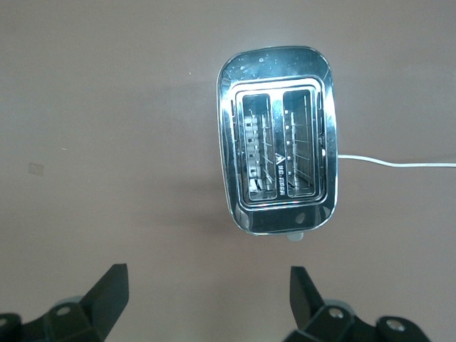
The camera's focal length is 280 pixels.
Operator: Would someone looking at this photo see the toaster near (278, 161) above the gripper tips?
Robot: yes
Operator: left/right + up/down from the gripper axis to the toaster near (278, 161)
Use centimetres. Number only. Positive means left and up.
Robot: (-7.7, 5.0)
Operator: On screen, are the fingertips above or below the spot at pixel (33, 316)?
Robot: above
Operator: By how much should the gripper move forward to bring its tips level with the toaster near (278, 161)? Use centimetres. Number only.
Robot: 20.8
